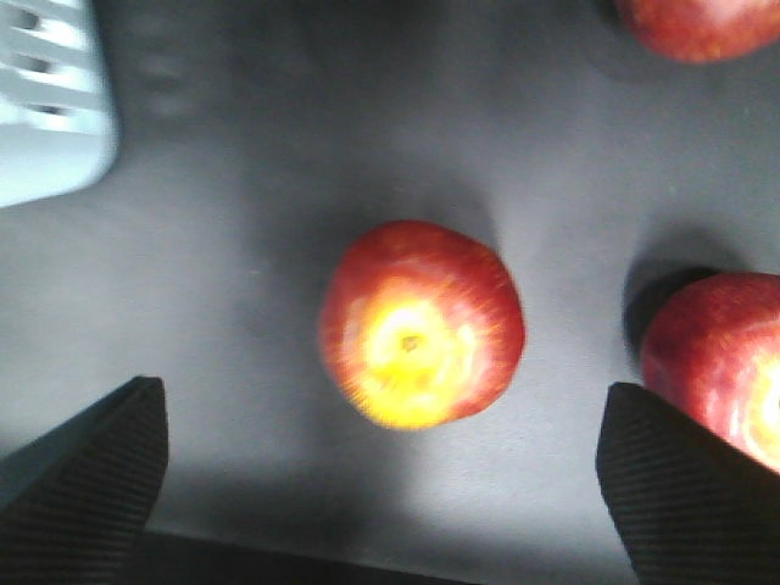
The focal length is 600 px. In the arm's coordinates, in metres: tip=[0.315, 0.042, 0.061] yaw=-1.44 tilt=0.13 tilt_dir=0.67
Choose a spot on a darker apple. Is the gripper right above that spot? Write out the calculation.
Darker apple: pixel (695, 31)
Where the gripper would land: (404, 296)
Gap right in the picture ≈ 0.093 m
Gap up in the picture ≈ 0.089 m
Picture right, in the arm's axes = (cos(yaw), sin(yaw)) = (cos(-1.44), sin(-1.44)) = (0.130, -0.991)
Picture up, in the arm's axes = (-sin(yaw), cos(yaw)) = (0.991, 0.130)
Move = gap right × picture right + gap up × picture up = 0.093 × (0.130, -0.991) + 0.089 × (0.991, 0.130) = (0.100, -0.081) m
Goal = tip + move = (0.315, 0.042) + (0.100, -0.081) = (0.415, -0.039) m
Length of the move = √(0.100² + (-0.081)²) = 0.129 m
Lined up (within 0.02 m)? 0.129 ≥ 0.02, so no
